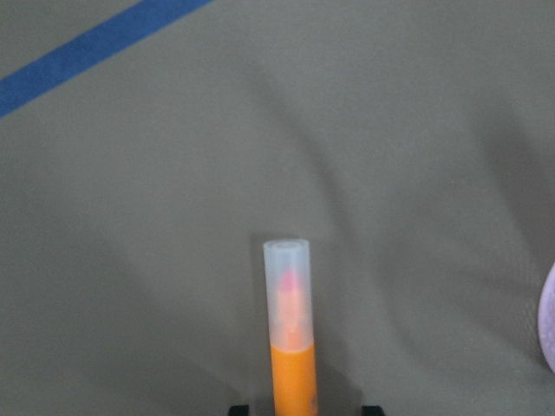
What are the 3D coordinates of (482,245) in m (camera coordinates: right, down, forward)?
(0.076, 0.013, 0.149)

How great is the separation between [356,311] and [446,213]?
0.048 meters

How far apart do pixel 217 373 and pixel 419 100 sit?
123 millimetres

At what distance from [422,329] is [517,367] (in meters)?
0.042

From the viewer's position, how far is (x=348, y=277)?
14.8 centimetres

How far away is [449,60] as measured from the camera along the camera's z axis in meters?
0.137

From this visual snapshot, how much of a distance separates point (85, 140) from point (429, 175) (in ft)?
0.392

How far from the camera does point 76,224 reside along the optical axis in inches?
5.49

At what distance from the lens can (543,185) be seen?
146 millimetres

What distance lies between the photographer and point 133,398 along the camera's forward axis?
5.95 inches

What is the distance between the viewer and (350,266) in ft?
0.483

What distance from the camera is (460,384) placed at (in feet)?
0.514

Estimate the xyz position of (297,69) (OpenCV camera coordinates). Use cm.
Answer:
(0.7, -4.7, 13.5)

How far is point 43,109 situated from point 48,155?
15 millimetres

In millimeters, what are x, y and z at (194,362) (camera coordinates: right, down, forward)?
(-31, 57, 150)

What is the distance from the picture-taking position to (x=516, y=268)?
0.151m

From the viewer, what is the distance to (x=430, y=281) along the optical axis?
0.150 metres

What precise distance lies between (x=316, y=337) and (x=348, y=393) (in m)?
0.027
